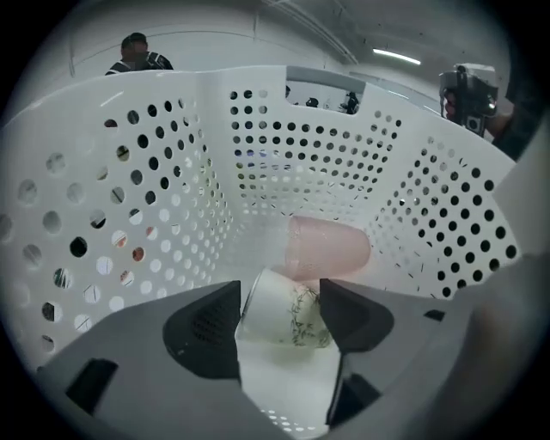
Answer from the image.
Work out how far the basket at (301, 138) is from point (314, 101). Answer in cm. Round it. 332 cm
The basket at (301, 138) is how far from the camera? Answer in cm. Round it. 13 cm
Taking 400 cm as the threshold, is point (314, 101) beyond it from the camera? nope
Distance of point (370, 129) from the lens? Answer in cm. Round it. 11 cm
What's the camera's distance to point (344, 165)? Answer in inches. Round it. 6 in
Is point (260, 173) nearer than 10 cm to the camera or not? nope
